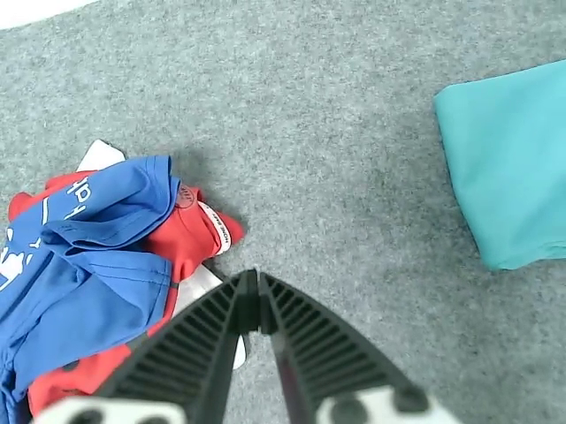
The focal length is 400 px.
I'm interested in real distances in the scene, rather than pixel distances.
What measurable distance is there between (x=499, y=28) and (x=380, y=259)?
222 millimetres

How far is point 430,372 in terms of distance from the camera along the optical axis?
0.286 metres

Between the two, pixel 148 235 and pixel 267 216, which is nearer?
pixel 148 235

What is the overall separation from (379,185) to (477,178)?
7.2 cm

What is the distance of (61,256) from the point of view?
10.85 inches

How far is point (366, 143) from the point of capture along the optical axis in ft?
1.105

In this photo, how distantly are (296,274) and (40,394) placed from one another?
0.189 metres

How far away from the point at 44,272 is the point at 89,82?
0.211 m

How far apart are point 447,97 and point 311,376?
0.990 feet

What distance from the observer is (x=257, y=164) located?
0.350 m

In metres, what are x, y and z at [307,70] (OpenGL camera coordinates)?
(0.024, 0.130, -0.364)

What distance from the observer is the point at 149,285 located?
25.1 centimetres

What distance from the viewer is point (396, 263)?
0.308 metres

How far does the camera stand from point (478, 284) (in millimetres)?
294

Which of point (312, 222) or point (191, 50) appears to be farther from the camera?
point (191, 50)

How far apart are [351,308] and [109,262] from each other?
0.582 ft

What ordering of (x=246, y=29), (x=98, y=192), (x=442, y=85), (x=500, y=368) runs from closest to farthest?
(x=500, y=368) → (x=98, y=192) → (x=442, y=85) → (x=246, y=29)

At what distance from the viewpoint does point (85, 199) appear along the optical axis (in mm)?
309

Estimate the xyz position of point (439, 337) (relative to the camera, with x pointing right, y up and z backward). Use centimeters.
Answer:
(11.4, -9.0, -29.0)

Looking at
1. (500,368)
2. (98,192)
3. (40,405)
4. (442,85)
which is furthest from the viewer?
(442,85)

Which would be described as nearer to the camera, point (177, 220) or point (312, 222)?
point (177, 220)

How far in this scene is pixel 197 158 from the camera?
0.362 m

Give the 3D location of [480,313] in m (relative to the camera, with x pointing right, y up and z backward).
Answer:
(0.144, -0.072, -0.289)
